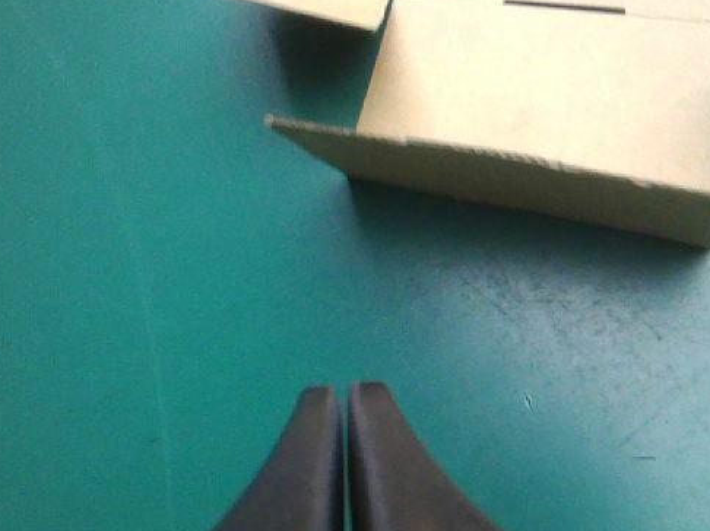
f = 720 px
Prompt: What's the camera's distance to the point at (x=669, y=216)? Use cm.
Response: 29 cm

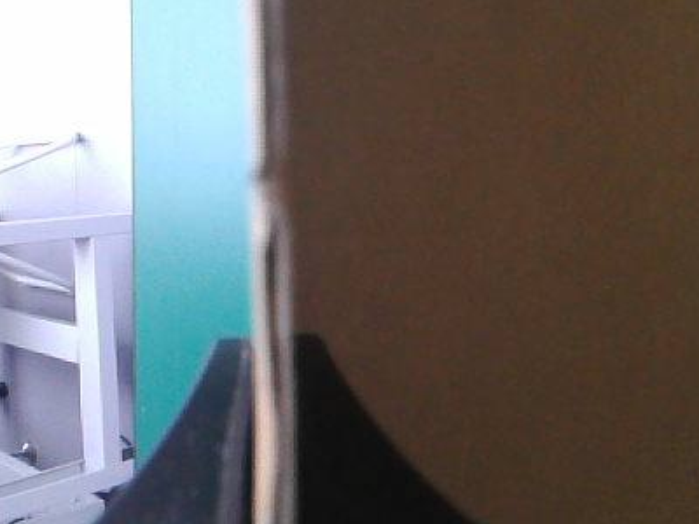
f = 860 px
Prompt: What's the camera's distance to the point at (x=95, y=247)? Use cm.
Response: 191 cm

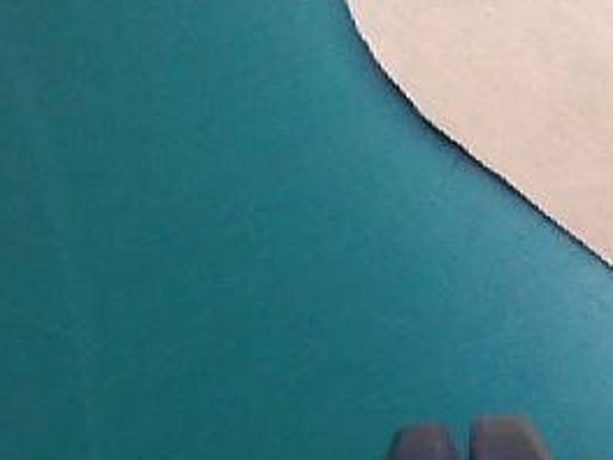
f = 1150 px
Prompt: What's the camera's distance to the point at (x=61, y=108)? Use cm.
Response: 43 cm

